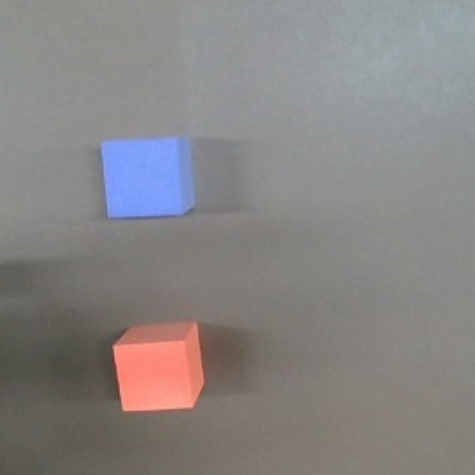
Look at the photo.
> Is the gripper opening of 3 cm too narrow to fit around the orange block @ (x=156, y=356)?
yes
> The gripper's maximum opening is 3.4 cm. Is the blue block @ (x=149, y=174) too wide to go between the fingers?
yes
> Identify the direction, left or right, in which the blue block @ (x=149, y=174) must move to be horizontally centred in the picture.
right
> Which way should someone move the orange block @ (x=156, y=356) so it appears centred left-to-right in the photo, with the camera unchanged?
right
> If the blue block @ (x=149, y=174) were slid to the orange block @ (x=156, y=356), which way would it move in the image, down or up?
down
